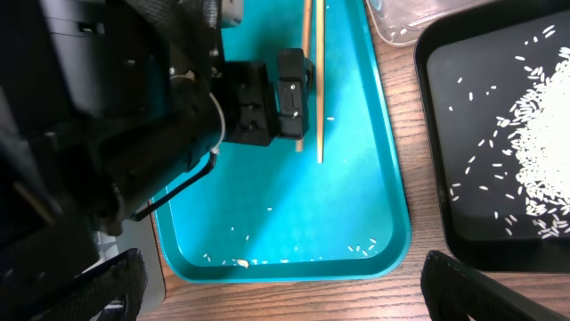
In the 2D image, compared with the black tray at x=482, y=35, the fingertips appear lower.
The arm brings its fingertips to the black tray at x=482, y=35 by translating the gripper 15.7 centimeters to the right, 6.6 centimeters up and 17.7 centimeters forward.
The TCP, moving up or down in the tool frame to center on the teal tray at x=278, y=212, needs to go 11.2 centimeters down.
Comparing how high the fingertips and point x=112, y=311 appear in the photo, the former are higher.
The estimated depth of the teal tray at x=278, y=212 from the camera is 31.4 centimeters.
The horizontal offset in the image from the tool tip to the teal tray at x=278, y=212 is 0.6 centimeters to the left.
